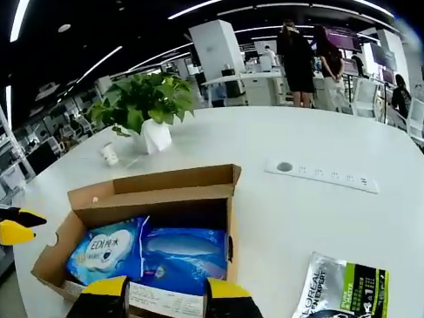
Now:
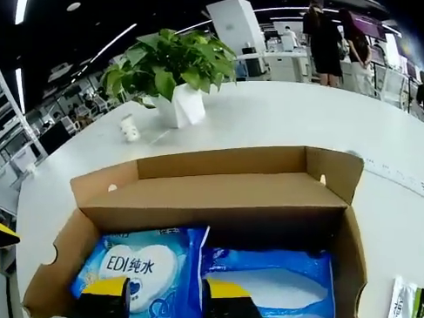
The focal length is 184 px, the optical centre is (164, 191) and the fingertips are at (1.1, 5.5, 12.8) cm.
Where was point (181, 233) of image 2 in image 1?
[135, 220]
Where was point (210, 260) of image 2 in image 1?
[148, 233]
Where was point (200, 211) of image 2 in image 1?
[150, 206]
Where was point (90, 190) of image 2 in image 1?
[79, 200]
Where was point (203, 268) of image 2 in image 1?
[143, 236]
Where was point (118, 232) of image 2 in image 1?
[98, 226]
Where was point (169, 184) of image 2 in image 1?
[134, 195]
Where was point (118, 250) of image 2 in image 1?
[98, 237]
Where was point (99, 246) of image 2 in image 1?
[86, 238]
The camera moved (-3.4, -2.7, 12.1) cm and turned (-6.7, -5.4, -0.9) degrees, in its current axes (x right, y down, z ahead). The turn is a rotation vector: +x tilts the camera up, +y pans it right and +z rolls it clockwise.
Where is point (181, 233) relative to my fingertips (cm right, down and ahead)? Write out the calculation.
Same point in image 1: (135, 220)
Lens distortion: small
With the camera's turn undone = (135, 220) rotated by (6.7, 5.4, 0.9) degrees = (153, 198)
Disparity in y = 198 - 233 = -35 px
Pixels from centre = 198 - 191 = 7 px
Depth = (focal length · move down - pixels from centre · move ahead) / disparity = (184 · (-2.7) - 7 · 12.1) / (-35) = (-496.8 - 84.7) / (-35) = -581.5 / (-35) = 16.6 cm
Right of the camera = (x - centre x) · depth / focal length = (181 - 164) · 16.6 / 184 = 1.5 cm
Down from the camera = (y - centre y) · depth / focal length = (233 - 191) · 16.6 / 184 = 3.8 cm
Offset = (right, down, depth) - fingertips = (1.5, 3.8, 16.6) - (1.1, 5.5, 12.8) = (0.4, -1.7, 3.8) cm
Between the fingers? no
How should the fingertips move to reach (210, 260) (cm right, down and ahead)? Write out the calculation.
Same point in image 1: (148, 233)
Lens distortion: too large to triangulate
Estimated depth ≈ 13.5 cm
Right of the camera ≈ 3.6 cm
Down from the camera ≈ 5.4 cm
Offset = (right, down, depth) - fingertips = (3.6, 5.4, 13.5) - (1.1, 5.5, 12.8) = (2.5, -0.1, 0.7) cm
Between the fingers? maybe
